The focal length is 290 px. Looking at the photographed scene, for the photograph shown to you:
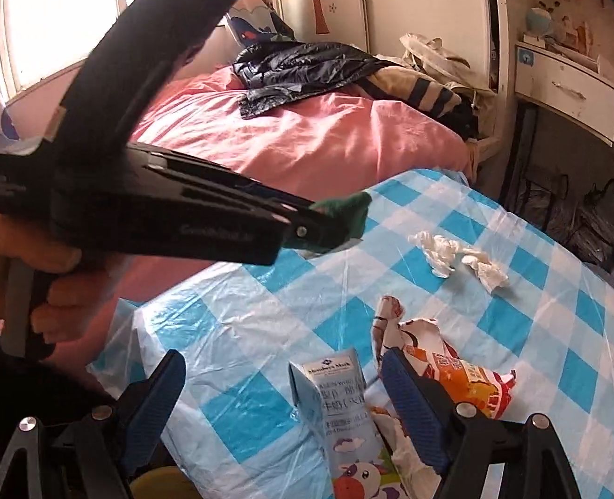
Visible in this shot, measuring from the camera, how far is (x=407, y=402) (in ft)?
0.291

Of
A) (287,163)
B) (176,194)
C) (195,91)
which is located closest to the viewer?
(176,194)

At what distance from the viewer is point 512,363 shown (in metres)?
0.194

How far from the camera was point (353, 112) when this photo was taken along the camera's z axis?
0.542m

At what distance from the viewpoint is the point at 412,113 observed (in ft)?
1.799

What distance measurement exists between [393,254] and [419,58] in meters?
0.893

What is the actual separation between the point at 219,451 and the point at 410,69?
82.5 cm

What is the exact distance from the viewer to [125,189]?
0.067 meters

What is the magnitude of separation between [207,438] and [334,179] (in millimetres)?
368

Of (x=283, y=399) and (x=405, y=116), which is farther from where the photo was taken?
(x=405, y=116)

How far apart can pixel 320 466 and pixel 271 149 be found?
401 millimetres

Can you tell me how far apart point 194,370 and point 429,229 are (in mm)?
309

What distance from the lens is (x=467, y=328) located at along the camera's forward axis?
0.229 meters

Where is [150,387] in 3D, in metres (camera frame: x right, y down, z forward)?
(-0.052, 0.046, 0.078)

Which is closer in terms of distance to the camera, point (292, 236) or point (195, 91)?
point (292, 236)

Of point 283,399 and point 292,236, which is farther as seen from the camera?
point 283,399

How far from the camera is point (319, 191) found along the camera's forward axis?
1.333 feet

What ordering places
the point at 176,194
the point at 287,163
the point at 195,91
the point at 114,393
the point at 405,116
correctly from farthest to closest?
the point at 195,91 > the point at 405,116 > the point at 287,163 > the point at 114,393 > the point at 176,194

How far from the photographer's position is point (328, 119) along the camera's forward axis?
0.541 m

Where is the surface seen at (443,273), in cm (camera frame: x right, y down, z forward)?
(13.9, 2.1, 27.0)

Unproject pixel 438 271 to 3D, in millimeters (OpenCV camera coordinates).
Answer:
(134, 20, 271)

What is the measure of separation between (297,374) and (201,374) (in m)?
0.097

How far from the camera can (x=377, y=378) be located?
0.200m
